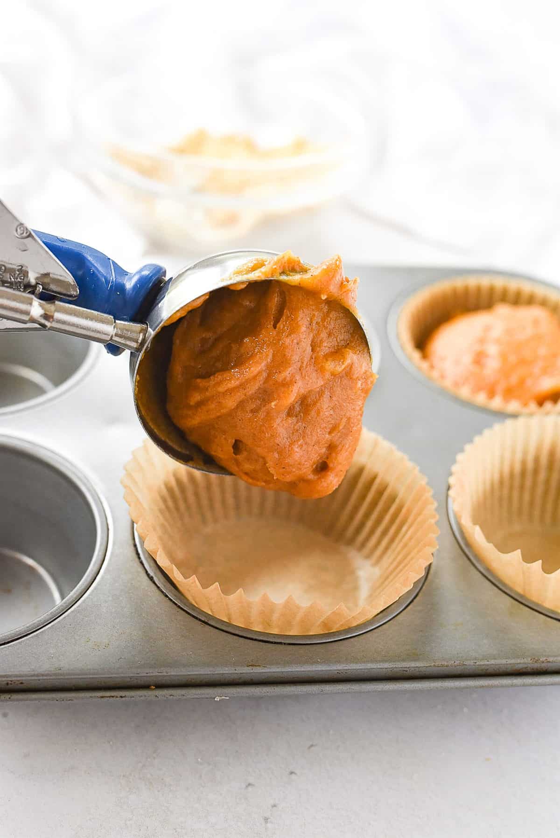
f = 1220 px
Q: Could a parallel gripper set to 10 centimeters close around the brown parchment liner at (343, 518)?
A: yes
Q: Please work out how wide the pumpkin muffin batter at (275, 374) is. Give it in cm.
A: about 4.4 centimeters
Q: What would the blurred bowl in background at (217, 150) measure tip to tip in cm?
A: about 10.4 centimeters
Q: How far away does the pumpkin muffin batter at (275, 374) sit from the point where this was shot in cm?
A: about 26.2 centimeters
